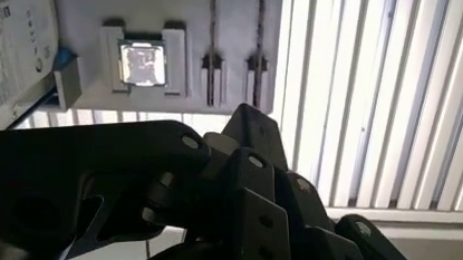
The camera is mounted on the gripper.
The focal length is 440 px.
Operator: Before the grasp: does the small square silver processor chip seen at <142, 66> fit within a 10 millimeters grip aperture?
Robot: no
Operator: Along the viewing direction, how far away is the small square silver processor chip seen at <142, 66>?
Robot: 34.3 centimeters
